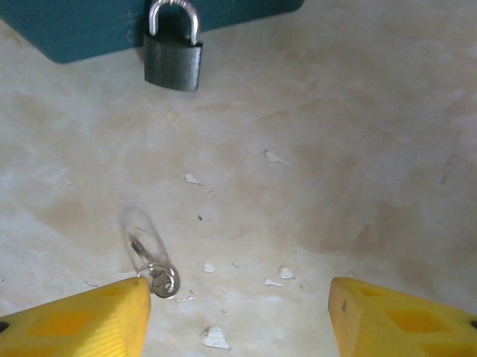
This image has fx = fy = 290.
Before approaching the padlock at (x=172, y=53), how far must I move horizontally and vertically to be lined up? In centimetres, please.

Getting the TCP in line with the padlock at (x=172, y=53) takes 3.5 cm left and 6.7 cm up.

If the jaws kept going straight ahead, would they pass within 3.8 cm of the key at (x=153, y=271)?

no

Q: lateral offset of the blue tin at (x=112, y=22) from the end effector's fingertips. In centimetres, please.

The side offset from the fingertips to the blue tin at (x=112, y=22) works out to 6.7 cm left.

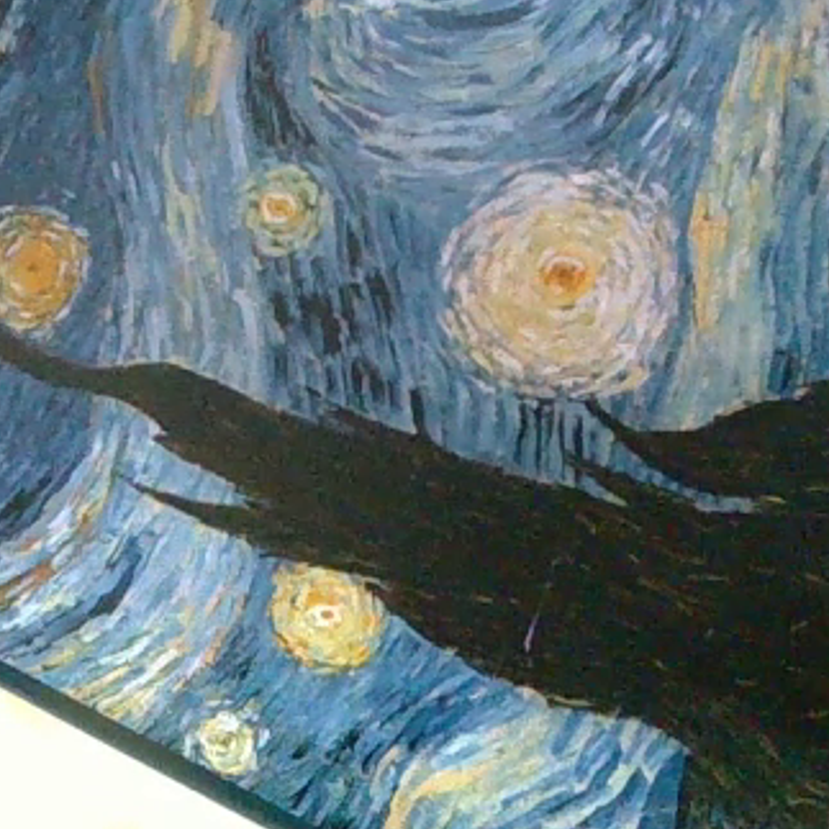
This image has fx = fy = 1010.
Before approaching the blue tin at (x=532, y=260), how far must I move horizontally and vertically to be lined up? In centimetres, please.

Getting the TCP in line with the blue tin at (x=532, y=260) takes 0.9 cm right and 3.6 cm up.

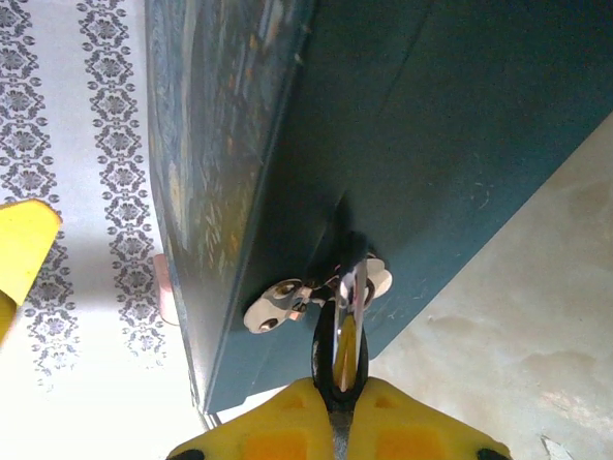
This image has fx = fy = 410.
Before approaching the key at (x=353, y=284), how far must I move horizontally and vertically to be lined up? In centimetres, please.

Getting the TCP in line with the key at (x=353, y=284) takes 0.4 cm right and 3.2 cm up.

